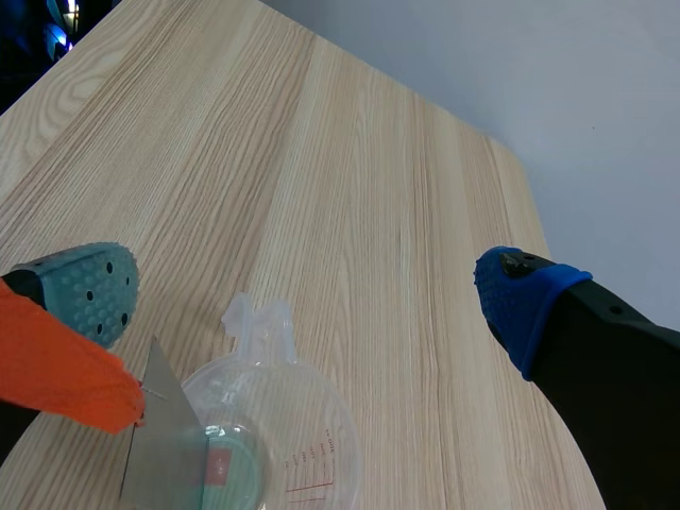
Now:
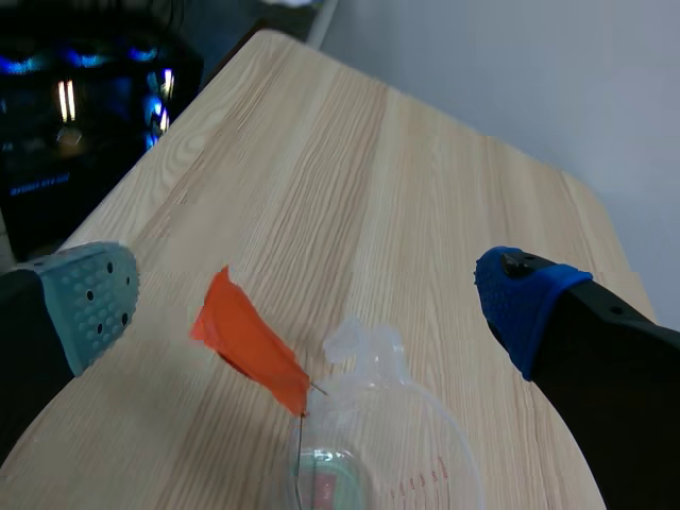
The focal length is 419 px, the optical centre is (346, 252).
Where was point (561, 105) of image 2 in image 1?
[490, 69]
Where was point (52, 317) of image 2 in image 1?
on the gripper
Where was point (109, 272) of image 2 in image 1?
on the gripper
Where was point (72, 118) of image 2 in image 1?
out of view
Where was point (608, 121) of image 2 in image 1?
[532, 88]
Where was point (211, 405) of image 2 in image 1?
hidden
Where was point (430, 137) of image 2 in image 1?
[357, 94]
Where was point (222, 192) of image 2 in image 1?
[115, 148]
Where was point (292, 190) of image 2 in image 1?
[199, 148]
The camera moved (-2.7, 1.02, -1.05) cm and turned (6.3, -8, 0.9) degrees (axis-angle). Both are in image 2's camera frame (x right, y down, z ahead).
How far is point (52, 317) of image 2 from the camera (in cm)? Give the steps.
Match in image 1: it moves with the camera, so can't triangulate
Depth by eye ≈ 8.2 cm
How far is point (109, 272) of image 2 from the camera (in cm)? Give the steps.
Match in image 1: it moves with the camera, so can't triangulate
Depth by eye ≈ 9.7 cm
